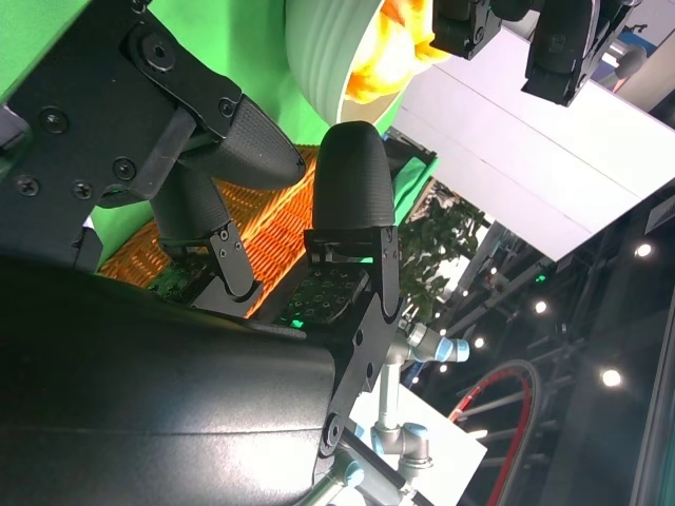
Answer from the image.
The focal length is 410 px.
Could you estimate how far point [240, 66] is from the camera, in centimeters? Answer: 33.8 centimeters
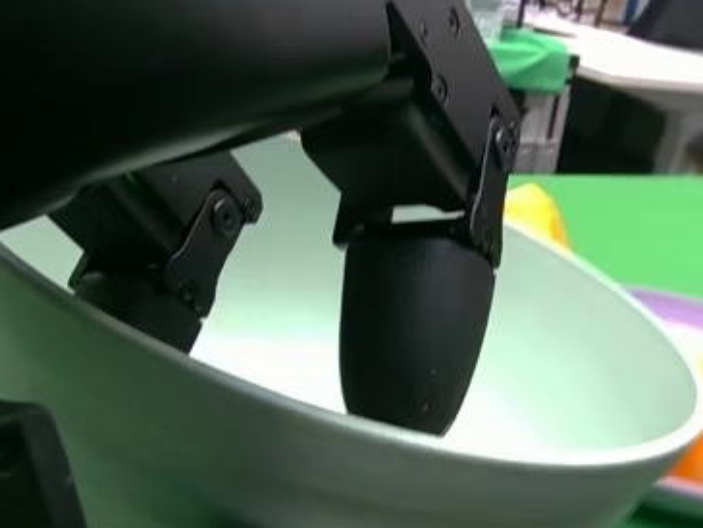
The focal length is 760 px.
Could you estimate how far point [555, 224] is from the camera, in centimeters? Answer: 38.4 centimeters
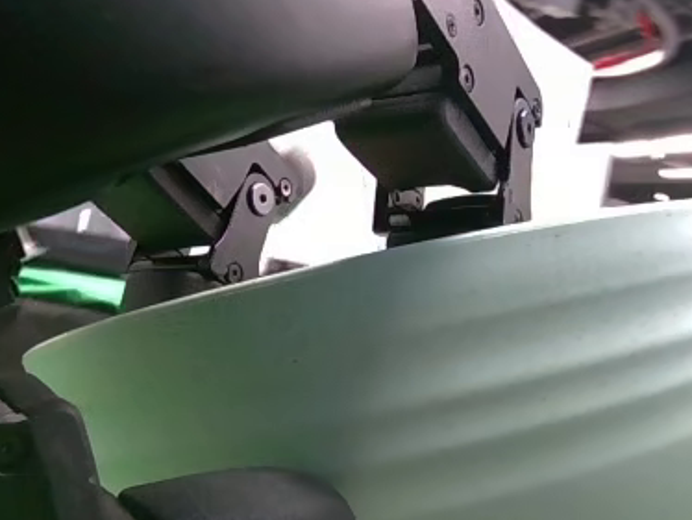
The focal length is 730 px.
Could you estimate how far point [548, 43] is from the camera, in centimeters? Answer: 241.9 centimeters
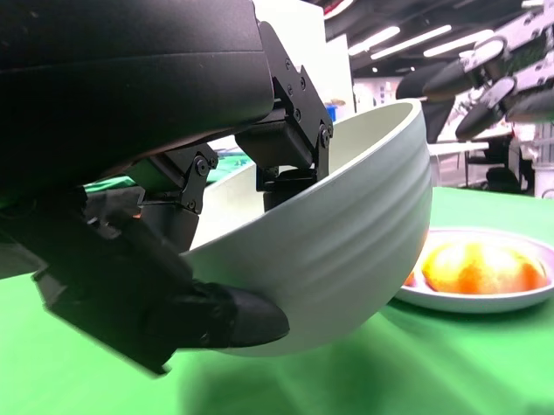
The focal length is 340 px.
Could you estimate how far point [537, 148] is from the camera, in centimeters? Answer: 248.4 centimeters
